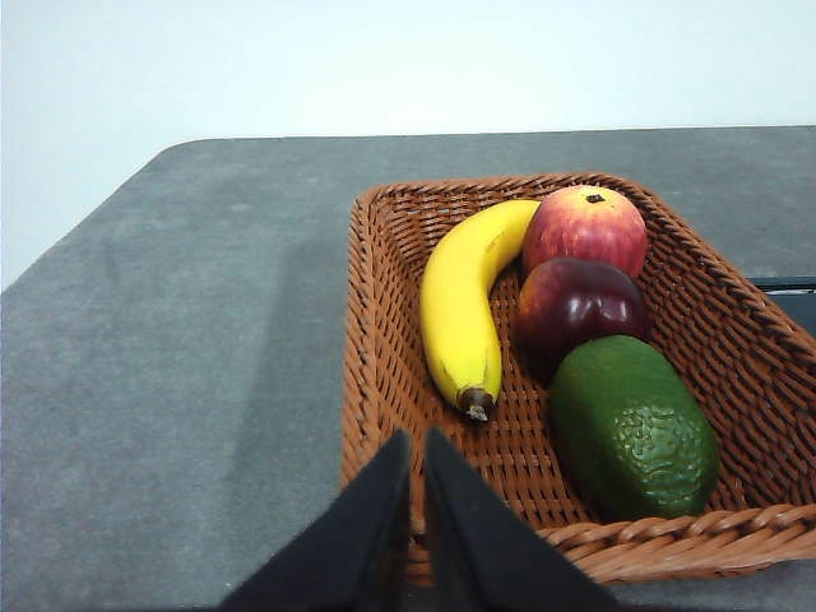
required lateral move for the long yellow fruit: Right
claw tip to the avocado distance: 12.1 cm
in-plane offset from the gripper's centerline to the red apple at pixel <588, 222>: Right 9.2 cm, then up 0.4 cm
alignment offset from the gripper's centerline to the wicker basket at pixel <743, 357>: Right 14.9 cm, then down 4.5 cm
